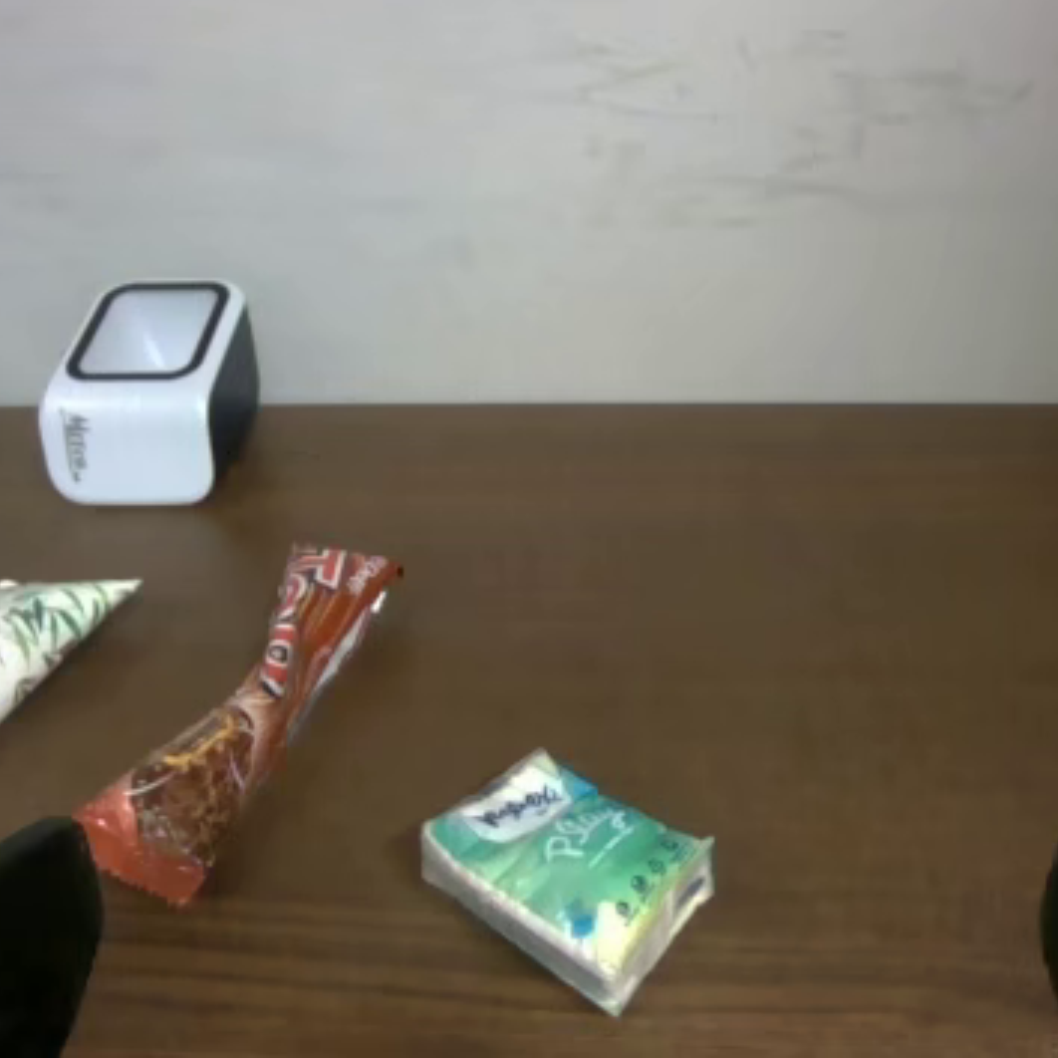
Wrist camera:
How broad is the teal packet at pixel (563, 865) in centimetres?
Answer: About 6.9 centimeters, judging by the image.
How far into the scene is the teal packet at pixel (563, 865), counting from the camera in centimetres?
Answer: Approximately 27.4 centimeters.
